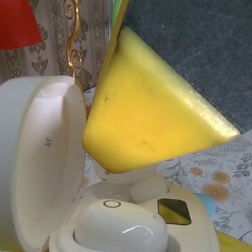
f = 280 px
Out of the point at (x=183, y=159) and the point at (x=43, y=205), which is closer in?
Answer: Between the point at (x=183, y=159) and the point at (x=43, y=205), the one closer to the camera is the point at (x=43, y=205).
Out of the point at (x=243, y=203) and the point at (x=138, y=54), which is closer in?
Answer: Between the point at (x=243, y=203) and the point at (x=138, y=54), the one closer to the camera is the point at (x=138, y=54).
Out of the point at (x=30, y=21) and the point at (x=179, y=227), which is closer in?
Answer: Between the point at (x=30, y=21) and the point at (x=179, y=227), the one closer to the camera is the point at (x=179, y=227).
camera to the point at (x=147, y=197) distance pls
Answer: From where the picture was taken, the point at (x=147, y=197) is about 81mm away.
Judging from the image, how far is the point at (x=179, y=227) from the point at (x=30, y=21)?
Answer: distance from the point at (x=179, y=227) to the point at (x=30, y=21) is roughly 532mm
